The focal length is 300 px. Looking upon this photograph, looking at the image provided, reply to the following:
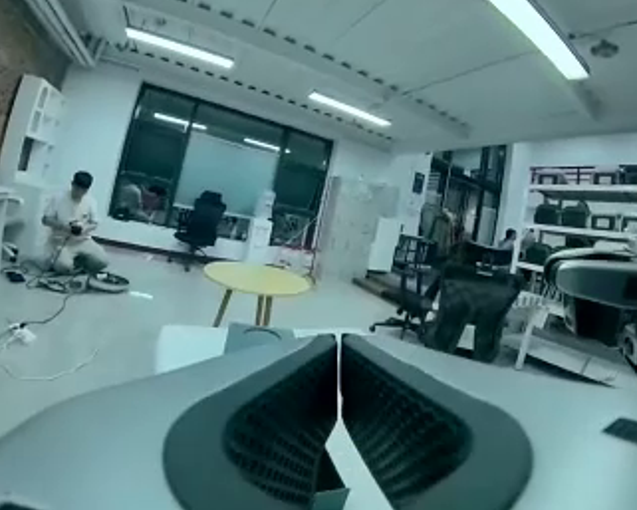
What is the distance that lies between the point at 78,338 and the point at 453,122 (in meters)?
4.995

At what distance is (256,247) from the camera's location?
4.751 metres

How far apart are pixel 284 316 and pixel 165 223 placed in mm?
2668

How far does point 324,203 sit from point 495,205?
3.259 meters

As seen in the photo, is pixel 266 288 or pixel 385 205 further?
pixel 385 205

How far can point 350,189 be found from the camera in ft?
16.896

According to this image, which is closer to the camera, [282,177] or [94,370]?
[94,370]

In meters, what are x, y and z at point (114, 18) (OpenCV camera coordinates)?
(-2.621, -2.747, 2.573)

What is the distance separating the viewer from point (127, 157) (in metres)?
4.096

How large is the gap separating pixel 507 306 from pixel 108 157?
16.930 ft

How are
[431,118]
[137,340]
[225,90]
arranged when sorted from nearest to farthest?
1. [137,340]
2. [431,118]
3. [225,90]

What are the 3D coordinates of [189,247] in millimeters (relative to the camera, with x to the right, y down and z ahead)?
(-1992, -75, 4507)

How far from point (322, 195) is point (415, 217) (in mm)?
1901

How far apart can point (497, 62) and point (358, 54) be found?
4.858 feet

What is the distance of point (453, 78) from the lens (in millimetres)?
2770

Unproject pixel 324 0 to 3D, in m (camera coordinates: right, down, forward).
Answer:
(0.024, -2.139, 1.967)

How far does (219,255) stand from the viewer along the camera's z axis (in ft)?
15.469

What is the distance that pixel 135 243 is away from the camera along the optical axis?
4241mm

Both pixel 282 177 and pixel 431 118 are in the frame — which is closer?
pixel 431 118

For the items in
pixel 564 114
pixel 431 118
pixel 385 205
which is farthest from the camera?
pixel 385 205

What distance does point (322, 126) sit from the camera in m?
4.944

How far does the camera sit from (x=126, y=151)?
4055mm

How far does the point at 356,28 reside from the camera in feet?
7.515
